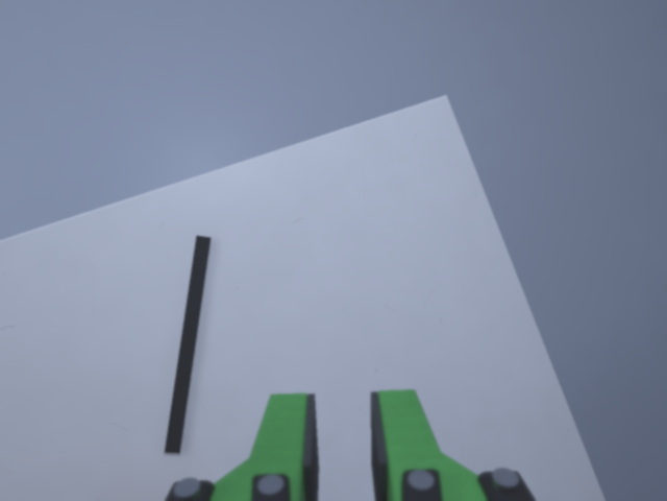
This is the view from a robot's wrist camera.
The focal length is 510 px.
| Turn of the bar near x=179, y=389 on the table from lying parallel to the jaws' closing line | 81° |
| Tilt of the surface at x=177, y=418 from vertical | 90° |
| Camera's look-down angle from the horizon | 75° |
